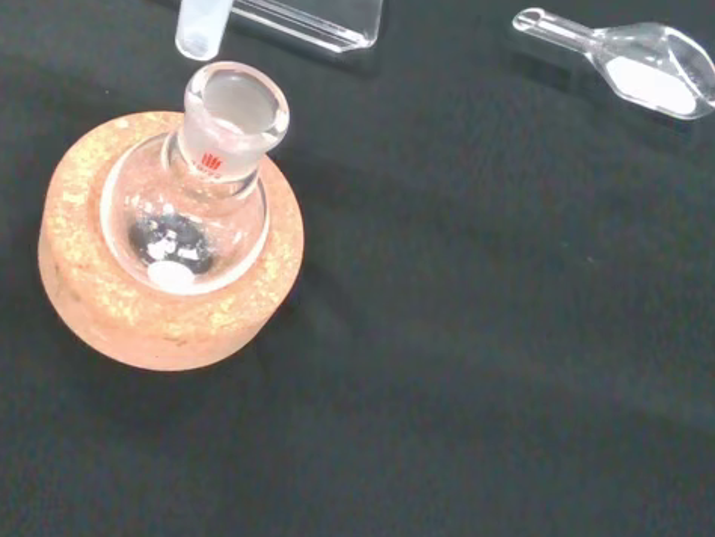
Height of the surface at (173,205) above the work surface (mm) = 47
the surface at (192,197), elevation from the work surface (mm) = 55
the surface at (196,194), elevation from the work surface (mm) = 58
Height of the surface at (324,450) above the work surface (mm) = 0
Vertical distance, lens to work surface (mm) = 281
